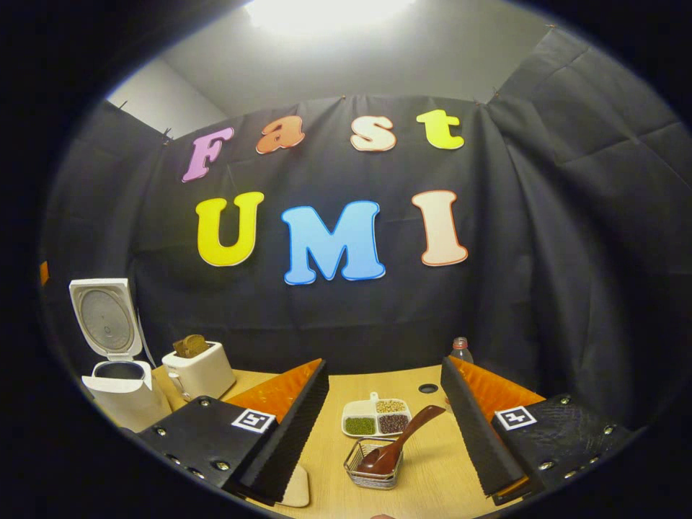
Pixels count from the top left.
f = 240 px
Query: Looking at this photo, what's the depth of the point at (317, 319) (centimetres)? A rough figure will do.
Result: 82 centimetres
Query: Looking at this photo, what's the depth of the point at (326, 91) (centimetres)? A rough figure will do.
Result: 105 centimetres
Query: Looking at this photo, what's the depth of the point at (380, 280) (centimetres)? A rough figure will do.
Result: 80 centimetres
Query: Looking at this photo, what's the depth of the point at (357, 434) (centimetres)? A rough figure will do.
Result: 35 centimetres
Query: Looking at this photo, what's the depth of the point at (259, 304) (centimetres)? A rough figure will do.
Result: 85 centimetres
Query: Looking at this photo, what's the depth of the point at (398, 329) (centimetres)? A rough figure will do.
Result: 78 centimetres
